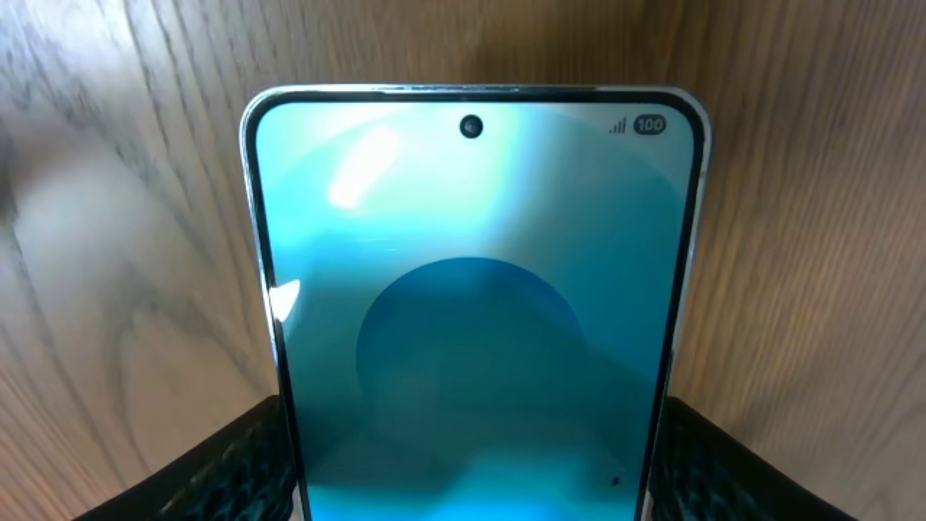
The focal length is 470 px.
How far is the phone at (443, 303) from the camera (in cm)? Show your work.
Real span ≈ 7.1 cm
Endpoints: (265, 303), (682, 303)
Span in the image = 682 - 265 = 417 px
Distance from the camera = focal length * real span / span in the image = 470 * 7.1 / 417 = 8.0 cm
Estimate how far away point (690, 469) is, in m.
0.075
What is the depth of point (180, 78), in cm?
16.0
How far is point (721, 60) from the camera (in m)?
0.193
